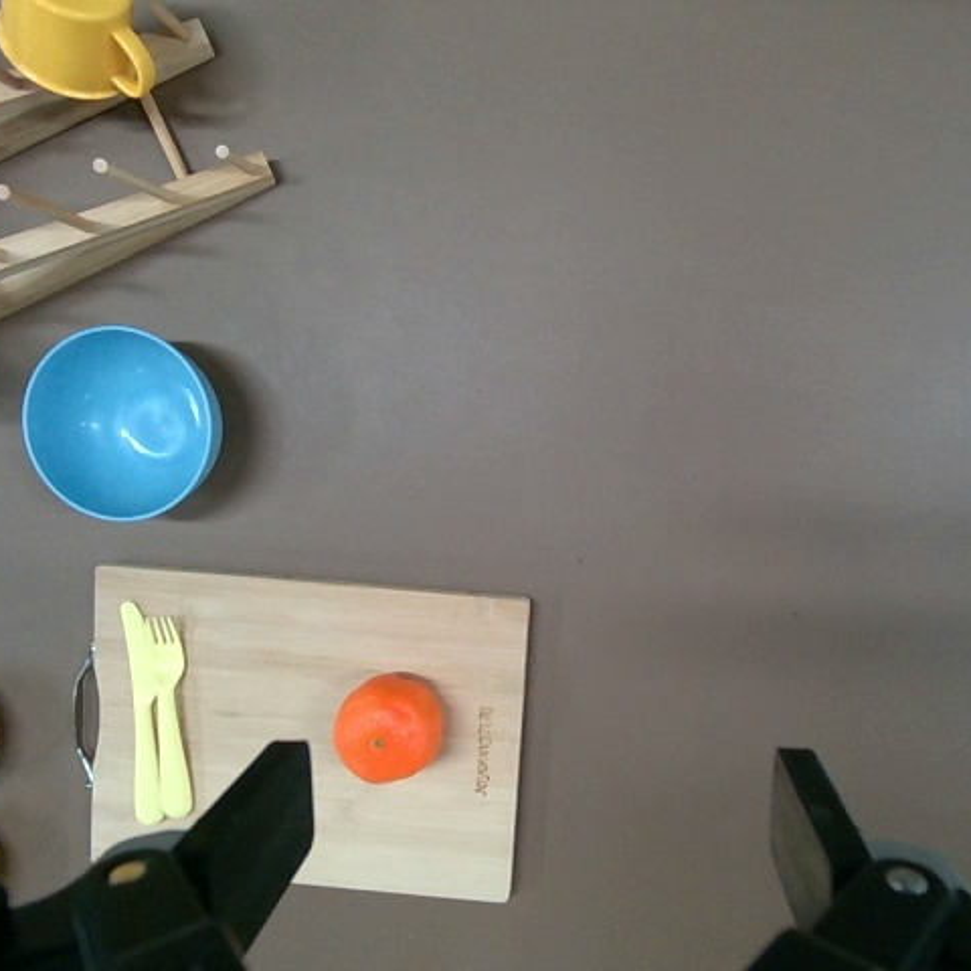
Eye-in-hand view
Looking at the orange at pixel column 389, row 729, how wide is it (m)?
0.077 metres
